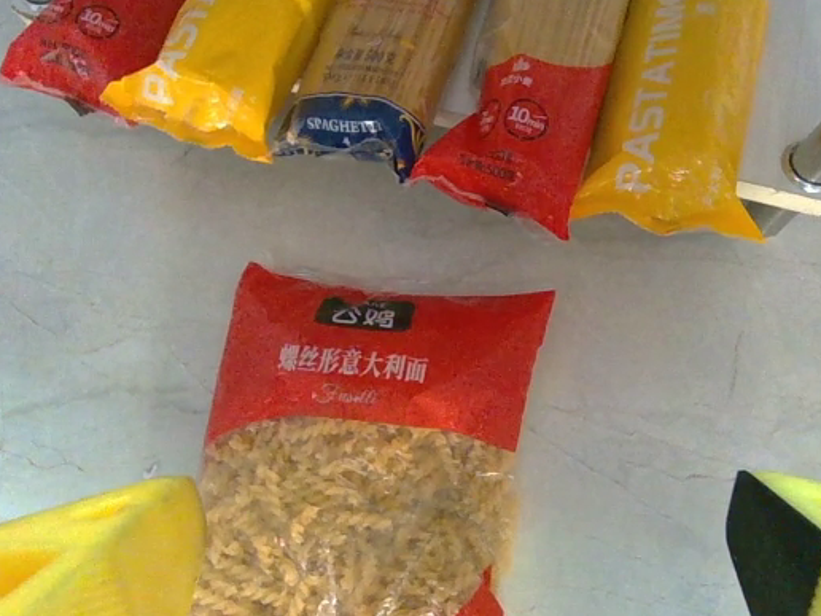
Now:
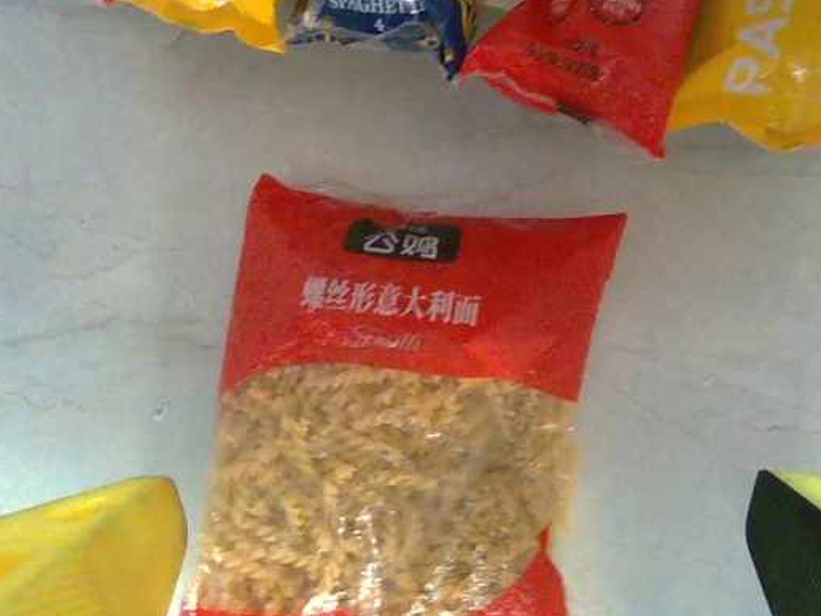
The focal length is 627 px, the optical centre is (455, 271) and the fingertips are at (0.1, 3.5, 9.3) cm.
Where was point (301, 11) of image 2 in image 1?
[285, 131]
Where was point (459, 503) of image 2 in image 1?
[410, 542]
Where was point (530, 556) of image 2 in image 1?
[473, 590]
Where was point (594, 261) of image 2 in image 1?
[527, 330]
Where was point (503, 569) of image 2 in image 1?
[448, 600]
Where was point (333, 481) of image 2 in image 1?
[299, 521]
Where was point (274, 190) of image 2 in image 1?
[259, 274]
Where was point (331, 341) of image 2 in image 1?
[302, 398]
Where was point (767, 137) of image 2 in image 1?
[653, 224]
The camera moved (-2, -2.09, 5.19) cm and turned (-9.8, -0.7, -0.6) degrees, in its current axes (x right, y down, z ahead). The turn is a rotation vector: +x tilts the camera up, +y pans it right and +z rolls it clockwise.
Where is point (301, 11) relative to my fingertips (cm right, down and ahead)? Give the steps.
Same point in image 1: (285, 131)
Lens distortion: small
Without the rotation = (285, 131) rotated by (9.8, 0.7, 0.6) degrees = (286, 12)
Parallax in x = 286 - 301 = -15 px
Pixels from centre = 286 - 455 = -169 px
Depth = (focal length * move right - pixels from centre * move ahead) / parallax = (627 * (-2) - (-169) * 5.19) / (-15) = (-1254 - (-877.11)) / (-15) = -376.89 / (-15) = 25.1 cm
Right of the camera = (x - centre x) * depth / focal length = (301 - 455) * 25.1 / 627 = -6.2 cm
Down from the camera = (y - centre y) * depth / focal length = (11 - 271) * 25.1 / 627 = -10.4 cm
Offset = (right, down, depth) - fingertips = (-6.2, -10.4, 25.1) - (0.1, 3.5, 9.3) = (-6.3, -13.9, 15.8) cm
Between the fingers? no
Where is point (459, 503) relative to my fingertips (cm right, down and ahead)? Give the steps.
Same point in image 1: (410, 542)
Lens distortion: small
Without the rotation = (410, 542) rotated by (9.8, 0.7, 0.6) degrees = (418, 422)
Parallax in y = 422 - 503 = -81 px
Pixels from centre = 422 - 271 = 151 px
Depth = (focal length * move down - pixels from centre * move ahead) / parallax = (627 * (-2.09) - 151 * 5.19) / (-81) = (-1310.43 - 783.69) / (-81) = -2094.12 / (-81) = 25.9 cm
Right of the camera = (x - centre x) * depth / focal length = (459 - 455) * 25.9 / 627 = 0.2 cm
Down from the camera = (y - centre y) * depth / focal length = (503 - 271) * 25.9 / 627 = 9.6 cm
Offset = (right, down, depth) - fingertips = (0.2, 9.6, 25.9) - (0.1, 3.5, 9.3) = (0.1, 6.1, 16.6) cm
Between the fingers? no
